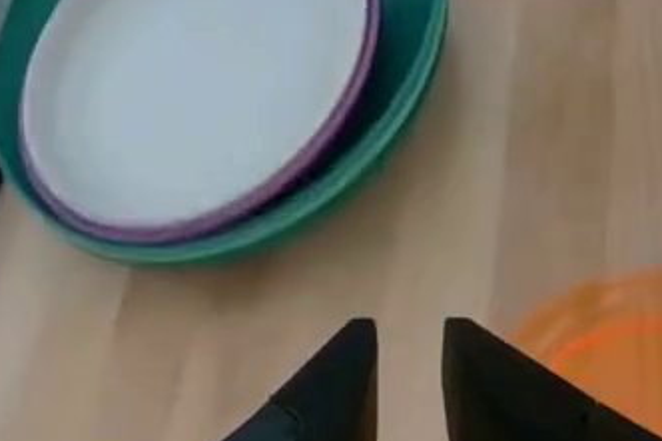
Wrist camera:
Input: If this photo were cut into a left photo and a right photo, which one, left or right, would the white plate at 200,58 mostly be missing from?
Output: right
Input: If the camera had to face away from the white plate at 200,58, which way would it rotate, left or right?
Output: right
